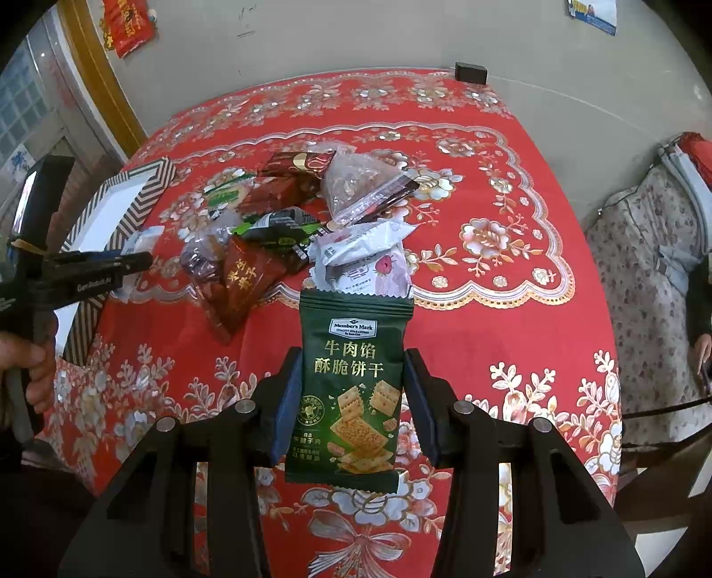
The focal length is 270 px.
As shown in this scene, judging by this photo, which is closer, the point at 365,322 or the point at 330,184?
the point at 365,322

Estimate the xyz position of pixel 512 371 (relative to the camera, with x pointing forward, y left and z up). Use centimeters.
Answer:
(16.5, -11.3, -5.7)

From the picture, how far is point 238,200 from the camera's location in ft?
0.816

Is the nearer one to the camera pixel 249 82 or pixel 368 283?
pixel 368 283

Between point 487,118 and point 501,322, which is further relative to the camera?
point 487,118

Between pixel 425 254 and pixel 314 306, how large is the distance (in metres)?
0.128

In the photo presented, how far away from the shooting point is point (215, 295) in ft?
0.608

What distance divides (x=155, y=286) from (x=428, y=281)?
272 mm

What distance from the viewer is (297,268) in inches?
8.76

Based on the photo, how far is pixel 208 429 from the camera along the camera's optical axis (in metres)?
0.069

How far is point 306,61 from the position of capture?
0.477 meters

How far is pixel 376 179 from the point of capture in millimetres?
232

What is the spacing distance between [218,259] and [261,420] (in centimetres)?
17.5

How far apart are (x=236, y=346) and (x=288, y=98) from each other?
1.549ft

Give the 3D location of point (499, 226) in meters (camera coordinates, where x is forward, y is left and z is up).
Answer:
(0.224, -0.136, 0.060)

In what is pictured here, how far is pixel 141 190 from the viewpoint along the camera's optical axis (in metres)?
0.278

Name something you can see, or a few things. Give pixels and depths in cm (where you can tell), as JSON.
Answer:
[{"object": "white packet", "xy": [361, 249], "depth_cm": 18.3}, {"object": "clear bag", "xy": [356, 187]}, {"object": "dark green cracker packet", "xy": [352, 383], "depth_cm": 11.0}, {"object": "red-brown pouch", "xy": [243, 280], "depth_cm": 19.0}]

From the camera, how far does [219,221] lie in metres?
0.222
